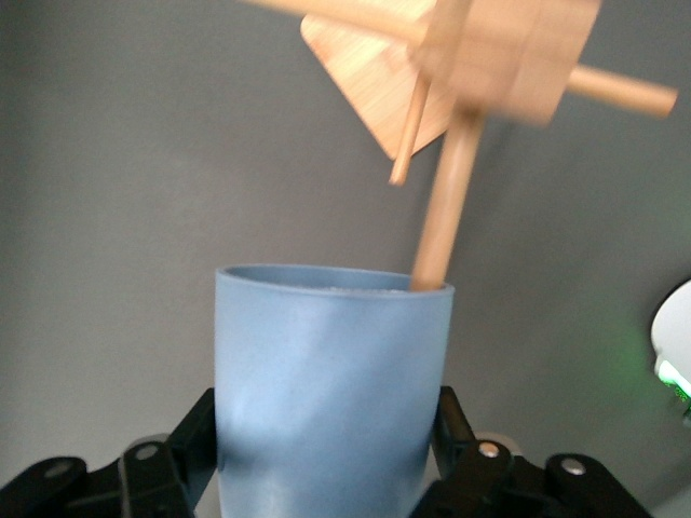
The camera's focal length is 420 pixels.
Q1. Looking at this photo, what's the depth of pixel <512, 491>? (in centimeters) Reply in plain English.
A1. Around 9.9cm.

Q2. How far apart are pixel <431, 288> and pixel <305, 48> in real space, point to point? (in centimeters) Reply in plain English.
A2. That's roughly 34.9cm.

Q3. Distance from pixel <512, 491> to pixel <490, 395>? (in centimeters) Reply in plain English.
A3. Estimated: 51.9cm.

Q4. Judge whether pixel <454, 19> lies more than 4.5cm away from the camera.
A4. yes

